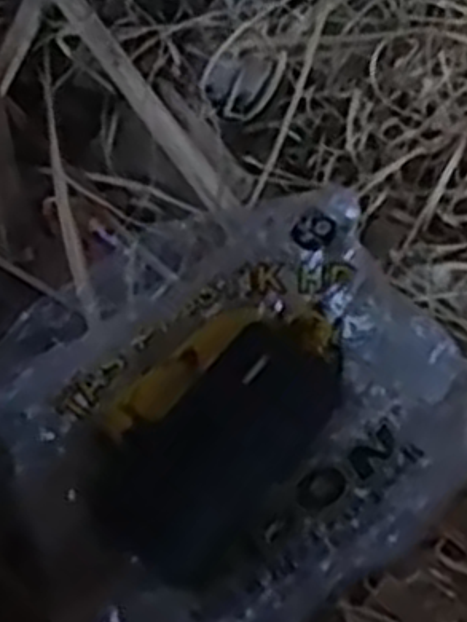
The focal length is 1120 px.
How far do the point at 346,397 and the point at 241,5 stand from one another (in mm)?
346

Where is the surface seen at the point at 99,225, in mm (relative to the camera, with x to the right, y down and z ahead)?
(-98, -62, 818)

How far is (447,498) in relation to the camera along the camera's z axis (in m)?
0.673

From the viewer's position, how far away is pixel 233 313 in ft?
2.449

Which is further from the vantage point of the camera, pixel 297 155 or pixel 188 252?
pixel 297 155

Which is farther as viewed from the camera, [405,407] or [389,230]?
[389,230]

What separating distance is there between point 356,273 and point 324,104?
187 millimetres

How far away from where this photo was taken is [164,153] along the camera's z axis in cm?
80.1

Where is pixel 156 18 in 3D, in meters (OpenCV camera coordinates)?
(-0.062, -0.235, 0.883)

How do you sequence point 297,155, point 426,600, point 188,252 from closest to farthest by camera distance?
point 426,600
point 188,252
point 297,155

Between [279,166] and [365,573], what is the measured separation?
1.021 ft

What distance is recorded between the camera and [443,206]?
0.810 metres

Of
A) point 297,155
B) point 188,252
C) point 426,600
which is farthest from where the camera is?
point 297,155

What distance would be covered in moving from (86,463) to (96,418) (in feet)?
0.092

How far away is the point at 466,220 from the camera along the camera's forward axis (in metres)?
0.804

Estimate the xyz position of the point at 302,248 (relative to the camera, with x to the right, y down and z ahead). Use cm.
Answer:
(4.5, -4.2, 73.9)

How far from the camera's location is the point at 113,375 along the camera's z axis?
0.703 m

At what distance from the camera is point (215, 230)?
765 millimetres

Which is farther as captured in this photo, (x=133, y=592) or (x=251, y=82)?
(x=251, y=82)

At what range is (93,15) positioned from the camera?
0.846 meters

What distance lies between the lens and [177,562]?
0.696m

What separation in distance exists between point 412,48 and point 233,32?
143mm

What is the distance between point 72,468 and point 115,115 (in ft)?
0.916
